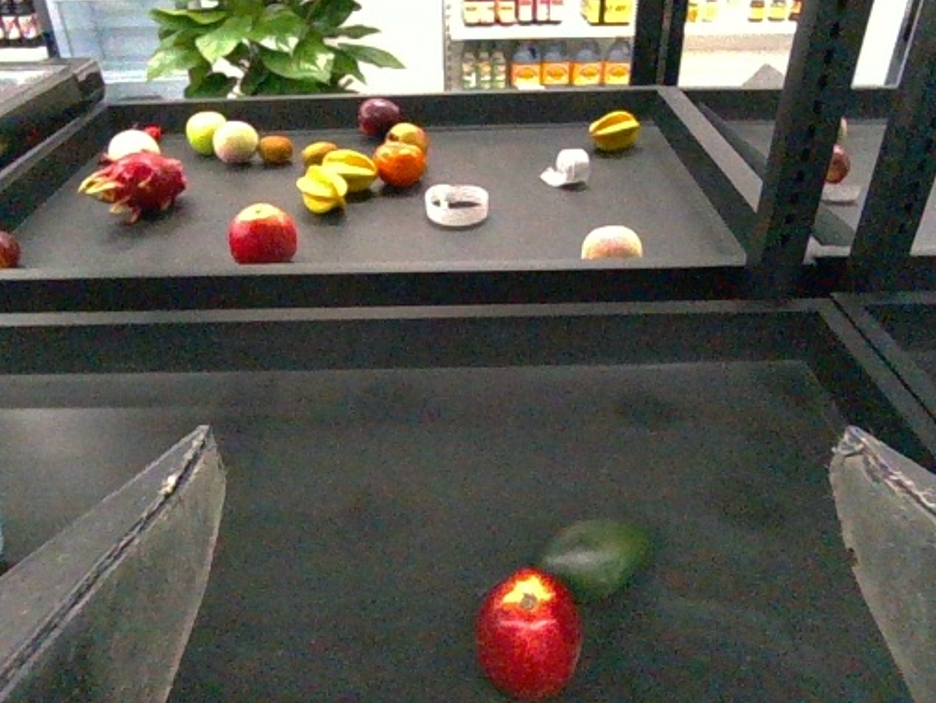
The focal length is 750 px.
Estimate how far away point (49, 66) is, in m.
1.637
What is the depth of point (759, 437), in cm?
73.8
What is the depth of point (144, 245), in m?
1.147
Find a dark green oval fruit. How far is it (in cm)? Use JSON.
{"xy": [595, 554], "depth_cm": 56.7}
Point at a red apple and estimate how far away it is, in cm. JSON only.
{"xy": [528, 633], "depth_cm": 49.2}
